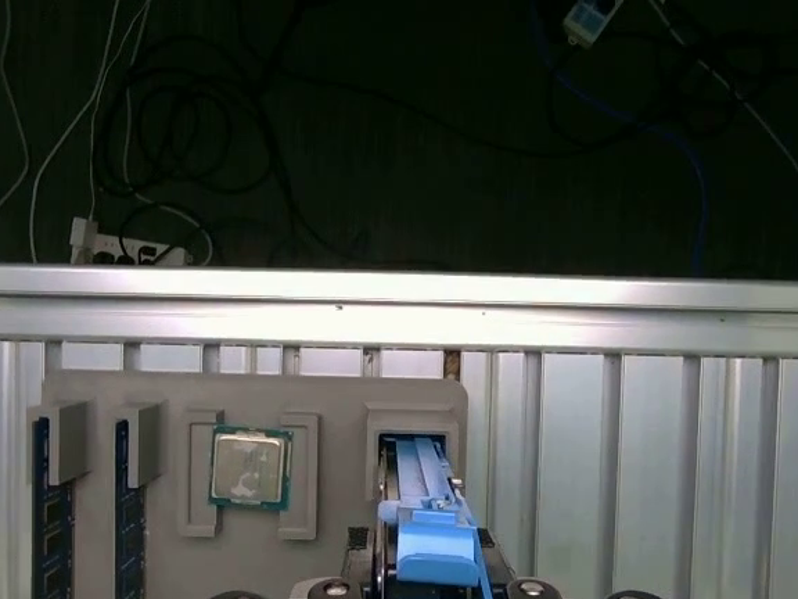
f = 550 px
If the camera were centred on the disk and should pan to centre the processor chip at pixel 248,469, which pan direction would be an error, right or left? Answer: right
If objects are stored in an array ordered by image column, with index 0 at the left, which gets the last index: the disk or the processor chip at pixel 248,469? Answer: the disk
When painting this scene from back to front, would the disk be painted after the processor chip at pixel 248,469? Answer: yes
